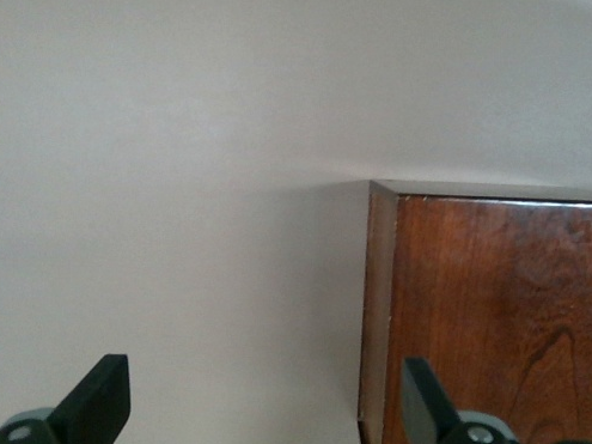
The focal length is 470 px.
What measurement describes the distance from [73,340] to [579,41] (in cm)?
79.8

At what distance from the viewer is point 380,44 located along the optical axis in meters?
0.59

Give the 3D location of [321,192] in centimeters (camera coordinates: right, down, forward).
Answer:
(3.4, -4.1, 62.3)

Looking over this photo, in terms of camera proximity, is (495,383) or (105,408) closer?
(105,408)

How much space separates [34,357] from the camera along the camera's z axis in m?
0.68

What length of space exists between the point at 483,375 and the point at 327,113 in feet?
1.18

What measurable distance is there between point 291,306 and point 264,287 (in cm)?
4.5

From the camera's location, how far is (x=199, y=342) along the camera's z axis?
66.3 cm

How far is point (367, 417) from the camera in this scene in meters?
0.57

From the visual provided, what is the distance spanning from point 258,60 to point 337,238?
0.849 feet

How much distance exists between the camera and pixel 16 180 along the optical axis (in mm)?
640

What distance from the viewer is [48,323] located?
2.196 feet

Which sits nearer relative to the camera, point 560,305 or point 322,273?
point 560,305

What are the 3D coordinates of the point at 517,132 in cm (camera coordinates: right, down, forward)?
(28.9, -11.7, 59.9)

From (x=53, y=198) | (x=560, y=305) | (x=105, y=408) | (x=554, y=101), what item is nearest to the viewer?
(x=105, y=408)

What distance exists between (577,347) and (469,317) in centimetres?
10.1

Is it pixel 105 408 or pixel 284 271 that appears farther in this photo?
pixel 284 271

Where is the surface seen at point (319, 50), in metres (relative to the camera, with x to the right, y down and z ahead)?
(0.031, -0.223, 0.596)

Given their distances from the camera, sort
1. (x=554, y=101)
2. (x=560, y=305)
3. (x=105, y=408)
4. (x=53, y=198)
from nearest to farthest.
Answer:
(x=105, y=408) < (x=560, y=305) < (x=554, y=101) < (x=53, y=198)

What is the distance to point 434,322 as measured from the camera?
1.387 feet

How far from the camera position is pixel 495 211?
0.41m

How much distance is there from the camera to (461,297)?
41.8 centimetres

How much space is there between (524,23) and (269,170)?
377 millimetres
